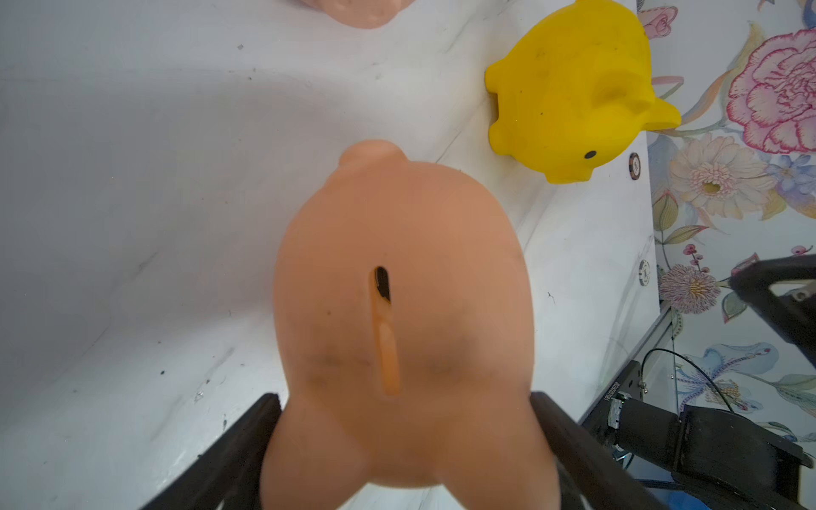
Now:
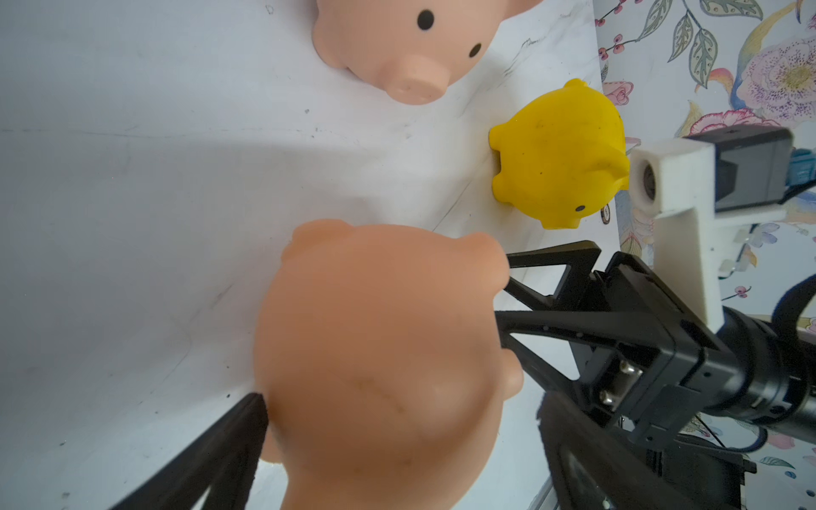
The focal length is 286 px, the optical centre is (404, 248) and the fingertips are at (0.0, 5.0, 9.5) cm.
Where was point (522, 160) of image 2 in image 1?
[520, 99]
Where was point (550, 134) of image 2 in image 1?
[552, 63]
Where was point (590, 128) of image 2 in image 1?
[602, 50]
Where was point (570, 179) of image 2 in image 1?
[577, 118]
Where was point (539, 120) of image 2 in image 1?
[541, 47]
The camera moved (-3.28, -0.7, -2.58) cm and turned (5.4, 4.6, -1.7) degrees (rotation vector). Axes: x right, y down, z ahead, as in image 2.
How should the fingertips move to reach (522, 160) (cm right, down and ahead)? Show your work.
In image 1: (520, 99)
Lens distortion: small
With the camera's turn undone = (520, 99) rotated by (-5.4, -4.6, 1.7) degrees = (494, 138)
Disparity in x = 494 - 522 = -28 px
Pixels from centre = 494 - 404 = 90 px
Depth = (focal length * move right - pixels from centre * move ahead) / disparity = (286 * (-3.28) - 90 * (-2.58)) / (-28) = (-938.08 - (-232.2)) / (-28) = -705.88 / (-28) = 25.2 cm
Right of the camera ~ 10.4 cm
Down from the camera ~ -7.3 cm
Offset = (right, down, depth) - fingertips = (10.4, -7.3, 25.2) - (0.0, 5.0, 9.5) = (10.4, -12.3, 15.7) cm
Would the fingertips close on that exact spot? no
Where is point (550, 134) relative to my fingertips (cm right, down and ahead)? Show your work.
In image 1: (552, 63)
Lens distortion: small
With the camera's turn undone = (552, 63) rotated by (-5.4, -4.6, 1.7) degrees = (522, 109)
Disparity in x = 522 - 550 = -28 px
Pixels from centre = 522 - 404 = 118 px
Depth = (focal length * move right - pixels from centre * move ahead) / disparity = (286 * (-3.28) - 118 * (-2.58)) / (-28) = (-938.08 - (-304.44)) / (-28) = -633.64 / (-28) = 22.6 cm
Right of the camera ~ 11.5 cm
Down from the camera ~ -8.4 cm
Offset = (right, down, depth) - fingertips = (11.5, -8.4, 22.6) - (0.0, 5.0, 9.5) = (11.5, -13.4, 13.1) cm
Would the fingertips close on that exact spot? no
